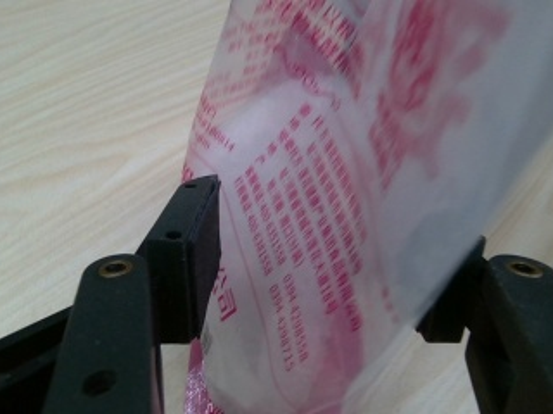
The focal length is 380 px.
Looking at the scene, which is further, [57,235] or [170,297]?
[57,235]

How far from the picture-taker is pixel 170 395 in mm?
137

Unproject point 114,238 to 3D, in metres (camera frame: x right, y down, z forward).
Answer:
(-0.074, 0.015, 0.172)

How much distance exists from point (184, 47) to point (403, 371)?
9.66 inches

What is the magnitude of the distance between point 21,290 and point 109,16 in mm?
222

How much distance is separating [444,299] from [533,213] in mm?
172

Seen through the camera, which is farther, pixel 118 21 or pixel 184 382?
pixel 118 21

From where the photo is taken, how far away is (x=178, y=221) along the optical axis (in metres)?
0.08

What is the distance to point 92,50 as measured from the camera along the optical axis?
255mm

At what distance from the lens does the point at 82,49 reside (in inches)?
10.03

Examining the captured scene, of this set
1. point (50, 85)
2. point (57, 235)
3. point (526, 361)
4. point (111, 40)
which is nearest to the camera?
point (526, 361)

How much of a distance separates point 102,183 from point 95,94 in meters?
0.07

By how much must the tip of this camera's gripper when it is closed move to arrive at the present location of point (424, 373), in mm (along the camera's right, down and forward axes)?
(51, 60, 37)

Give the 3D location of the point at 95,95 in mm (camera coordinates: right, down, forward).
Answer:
(-110, -68, 228)

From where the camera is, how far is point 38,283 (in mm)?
156

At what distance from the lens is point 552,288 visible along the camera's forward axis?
6.5 cm

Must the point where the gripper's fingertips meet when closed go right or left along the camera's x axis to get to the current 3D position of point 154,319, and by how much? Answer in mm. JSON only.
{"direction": "left", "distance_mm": 31}

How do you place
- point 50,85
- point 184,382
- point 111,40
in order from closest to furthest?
point 184,382
point 50,85
point 111,40

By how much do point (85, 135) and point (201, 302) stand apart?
164 millimetres

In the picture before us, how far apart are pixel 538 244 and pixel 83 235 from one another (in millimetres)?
227

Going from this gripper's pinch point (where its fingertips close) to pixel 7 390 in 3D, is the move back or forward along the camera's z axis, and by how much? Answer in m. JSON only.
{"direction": "back", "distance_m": 0.054}

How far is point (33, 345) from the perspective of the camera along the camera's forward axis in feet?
0.22

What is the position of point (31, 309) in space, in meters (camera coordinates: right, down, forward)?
(-0.098, 0.041, 0.149)

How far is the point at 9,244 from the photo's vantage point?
16.5 cm

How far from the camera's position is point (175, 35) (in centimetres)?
27.6

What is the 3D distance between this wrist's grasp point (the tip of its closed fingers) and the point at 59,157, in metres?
0.15

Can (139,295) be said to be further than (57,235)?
No
